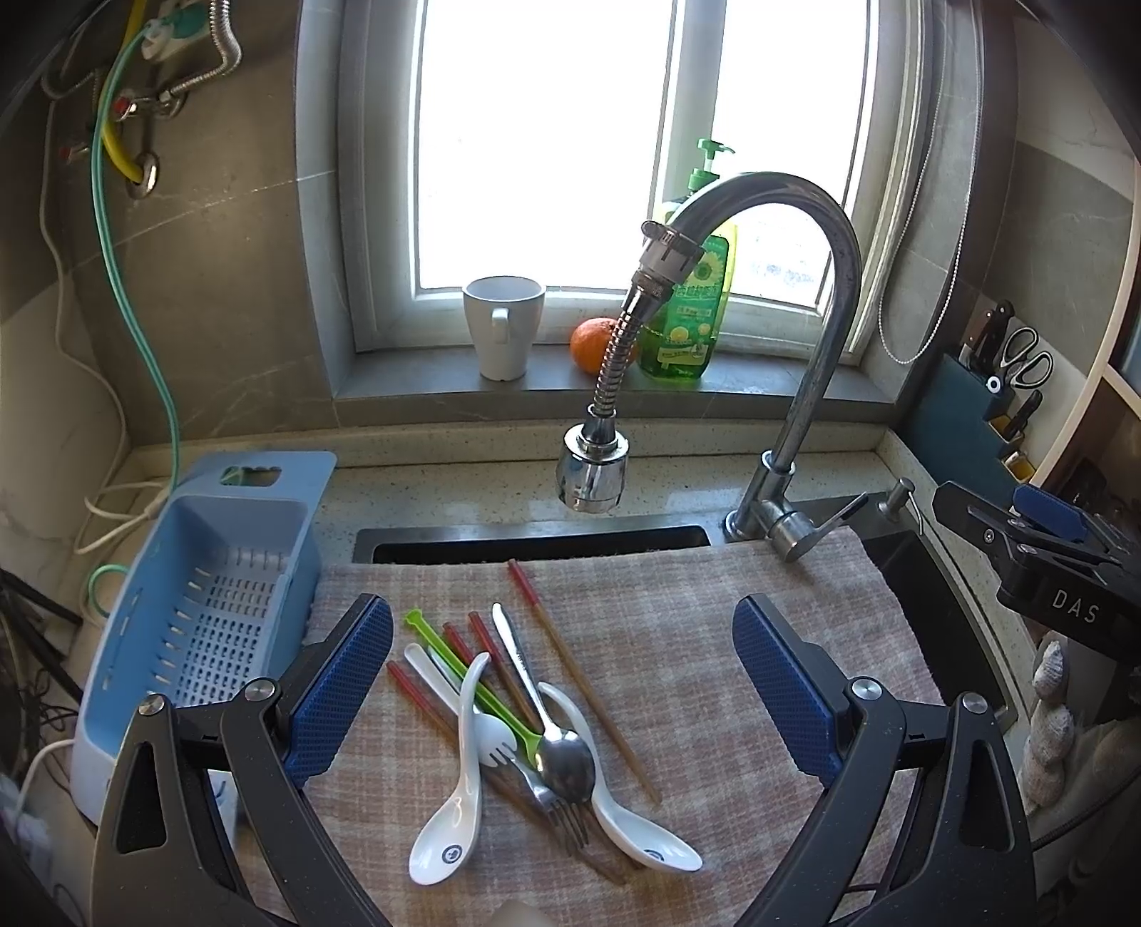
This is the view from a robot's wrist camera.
Reading the photo row by row from the top, which of the mug at (500, 307) or the faucet at (592, 461) would you reach first?
[a] the mug
[b] the faucet
a
Suppose someone stood far beyond both objects, looking straight back toward the camera. Which would be farther from them, the metal spoon at (564, 761) or the mug at (500, 307)?
[a] the metal spoon
[b] the mug
a
